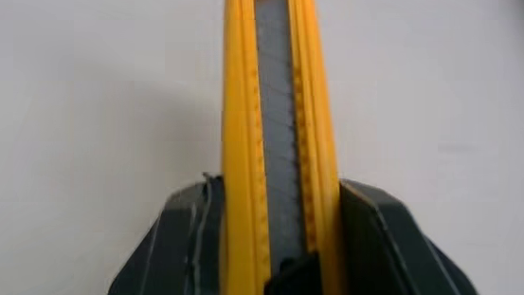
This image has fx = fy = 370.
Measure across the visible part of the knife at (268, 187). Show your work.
Physical span: about 2.7 cm
Edges: (226, 189), (338, 184)
Span in pixels = sqrt((338 - 226)^2 + (189 - 184)^2) = 112 px
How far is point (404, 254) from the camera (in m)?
0.06
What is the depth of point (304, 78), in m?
0.10
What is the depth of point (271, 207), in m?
0.09
